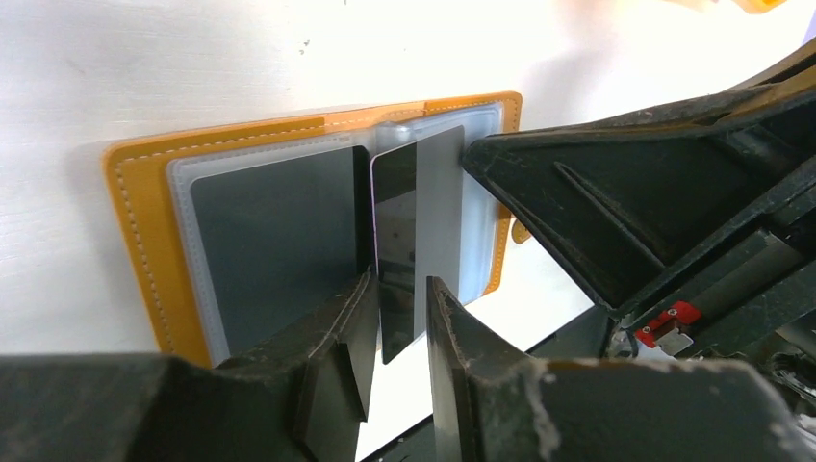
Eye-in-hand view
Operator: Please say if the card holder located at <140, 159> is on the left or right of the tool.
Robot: left
